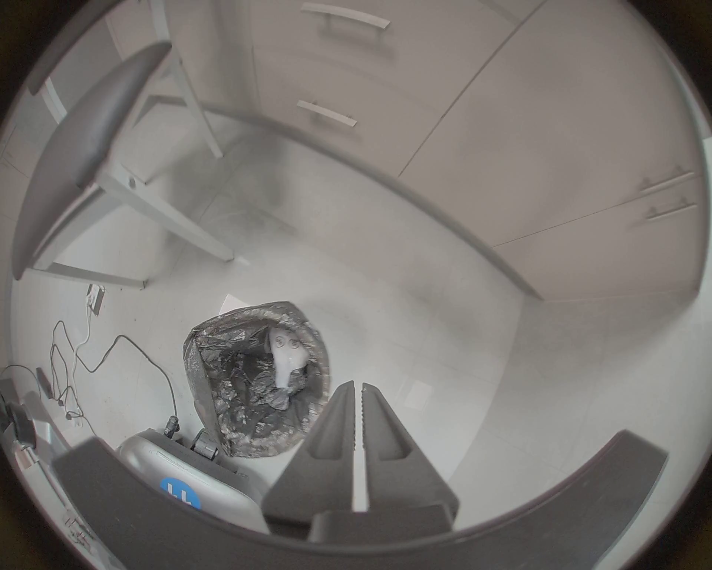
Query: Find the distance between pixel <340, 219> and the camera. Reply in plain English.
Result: Close to 0.566 m.
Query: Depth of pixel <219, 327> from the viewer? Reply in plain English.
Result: Close to 0.243 m.
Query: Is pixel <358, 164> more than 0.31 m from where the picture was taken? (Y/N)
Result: Y
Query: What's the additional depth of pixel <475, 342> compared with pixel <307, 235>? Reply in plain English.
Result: My estimate is 0.104 m.
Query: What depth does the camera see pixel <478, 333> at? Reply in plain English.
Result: Maybe 0.649 m.
